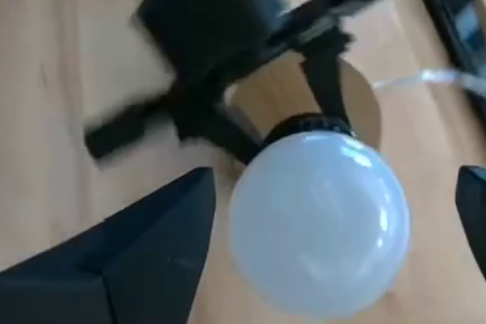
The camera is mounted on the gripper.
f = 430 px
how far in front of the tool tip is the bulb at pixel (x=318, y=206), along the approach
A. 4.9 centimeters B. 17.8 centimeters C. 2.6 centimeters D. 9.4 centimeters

C

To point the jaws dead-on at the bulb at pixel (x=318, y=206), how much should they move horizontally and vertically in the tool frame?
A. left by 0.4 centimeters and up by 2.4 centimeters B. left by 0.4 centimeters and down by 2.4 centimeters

B

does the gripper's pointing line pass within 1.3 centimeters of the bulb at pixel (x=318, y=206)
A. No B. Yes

A

